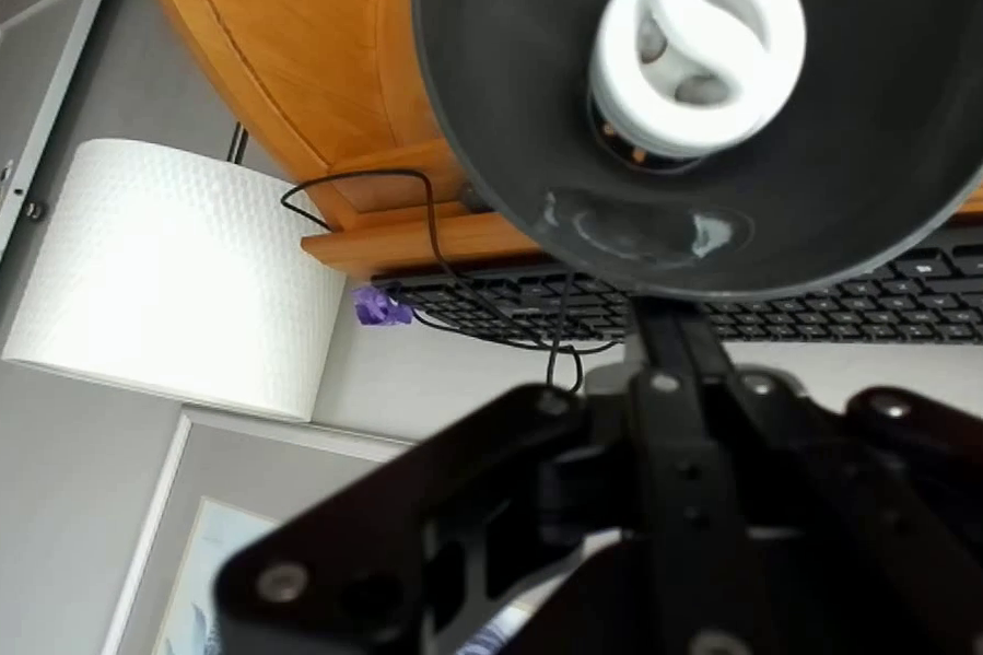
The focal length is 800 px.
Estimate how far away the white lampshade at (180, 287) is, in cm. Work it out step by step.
Actual span ≈ 23.4 cm
Opposite edges: (155, 392), (212, 158)
Span in the image = √((212 - 155)² + (392 - 158)²) = 241 px
Depth = focal length · actual span / span in the image = 800 · 23.4 / 241 = 77.7 cm
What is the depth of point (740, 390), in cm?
12.6
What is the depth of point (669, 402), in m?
0.122
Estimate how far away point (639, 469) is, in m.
0.100
